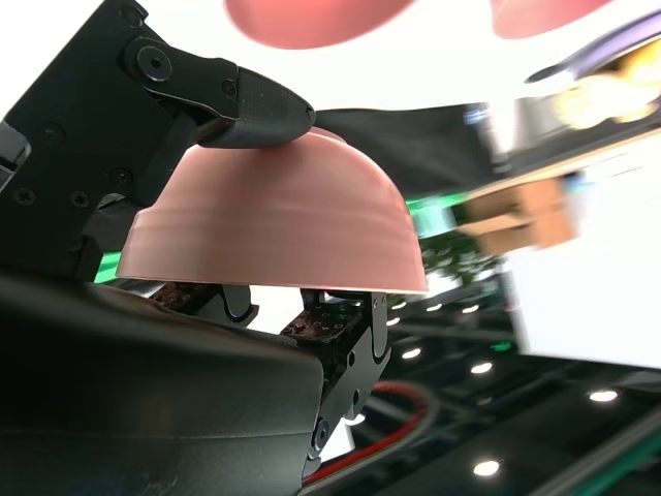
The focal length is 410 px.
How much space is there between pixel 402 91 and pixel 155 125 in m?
0.569

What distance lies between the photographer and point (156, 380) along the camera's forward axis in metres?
0.060

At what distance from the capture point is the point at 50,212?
65 mm

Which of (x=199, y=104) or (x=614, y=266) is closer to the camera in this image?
(x=199, y=104)

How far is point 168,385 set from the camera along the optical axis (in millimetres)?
62

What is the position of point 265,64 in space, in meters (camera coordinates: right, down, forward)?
(-0.066, -0.183, 0.399)

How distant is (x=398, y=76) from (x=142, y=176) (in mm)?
517

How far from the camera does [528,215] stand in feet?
4.860

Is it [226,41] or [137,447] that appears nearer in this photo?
[137,447]

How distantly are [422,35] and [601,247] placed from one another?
131.5cm

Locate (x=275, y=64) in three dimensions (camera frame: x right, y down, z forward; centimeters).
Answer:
(-5.8, -18.6, 40.4)

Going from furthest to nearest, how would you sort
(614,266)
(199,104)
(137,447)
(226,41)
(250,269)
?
1. (614,266)
2. (226,41)
3. (250,269)
4. (199,104)
5. (137,447)

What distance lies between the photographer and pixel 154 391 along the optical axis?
6.0cm

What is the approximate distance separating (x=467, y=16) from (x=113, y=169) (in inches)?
17.22

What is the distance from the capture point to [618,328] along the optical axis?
1405 mm

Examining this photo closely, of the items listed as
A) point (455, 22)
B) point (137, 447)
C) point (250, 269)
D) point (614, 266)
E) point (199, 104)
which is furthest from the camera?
point (614, 266)

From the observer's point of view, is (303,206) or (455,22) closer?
(303,206)

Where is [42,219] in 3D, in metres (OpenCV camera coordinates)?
(-0.046, -0.005, 0.064)

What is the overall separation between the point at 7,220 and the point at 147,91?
0.033 m

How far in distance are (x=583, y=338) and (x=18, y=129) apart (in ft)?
5.847

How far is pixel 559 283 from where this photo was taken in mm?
1555

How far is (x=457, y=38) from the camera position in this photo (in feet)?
1.493

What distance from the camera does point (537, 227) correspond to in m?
1.477
